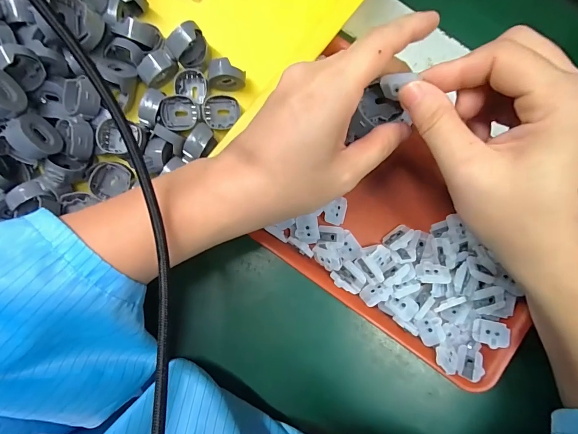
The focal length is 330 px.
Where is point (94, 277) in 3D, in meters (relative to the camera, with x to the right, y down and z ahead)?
(-0.097, 0.030, 0.167)

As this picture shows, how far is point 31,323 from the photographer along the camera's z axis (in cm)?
16.3

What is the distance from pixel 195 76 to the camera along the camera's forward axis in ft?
0.85

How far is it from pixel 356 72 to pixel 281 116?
0.129 ft

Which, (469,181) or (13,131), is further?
(13,131)

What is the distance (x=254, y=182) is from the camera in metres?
0.16

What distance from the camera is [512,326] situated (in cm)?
22.4

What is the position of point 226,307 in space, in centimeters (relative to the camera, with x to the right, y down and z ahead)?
(-4.7, 7.0, 25.7)

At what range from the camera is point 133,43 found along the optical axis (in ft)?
0.81

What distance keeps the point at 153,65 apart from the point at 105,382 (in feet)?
0.69

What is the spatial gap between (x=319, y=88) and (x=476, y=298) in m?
0.17

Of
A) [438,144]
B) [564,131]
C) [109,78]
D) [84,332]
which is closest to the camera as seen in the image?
[564,131]

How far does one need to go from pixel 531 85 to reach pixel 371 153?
0.07 meters

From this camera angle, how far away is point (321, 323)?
26.8cm

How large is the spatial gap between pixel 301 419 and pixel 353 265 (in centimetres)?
11.8

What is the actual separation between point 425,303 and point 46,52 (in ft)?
1.03

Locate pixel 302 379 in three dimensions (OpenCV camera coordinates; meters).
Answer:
(0.011, 0.123, 0.251)

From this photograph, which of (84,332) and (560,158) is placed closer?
(560,158)

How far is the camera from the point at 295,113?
0.514 ft

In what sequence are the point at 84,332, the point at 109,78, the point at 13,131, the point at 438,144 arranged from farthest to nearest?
the point at 109,78
the point at 13,131
the point at 84,332
the point at 438,144

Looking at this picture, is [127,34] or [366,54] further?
[127,34]

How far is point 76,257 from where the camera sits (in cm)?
16.6

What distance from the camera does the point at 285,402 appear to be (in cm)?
24.3
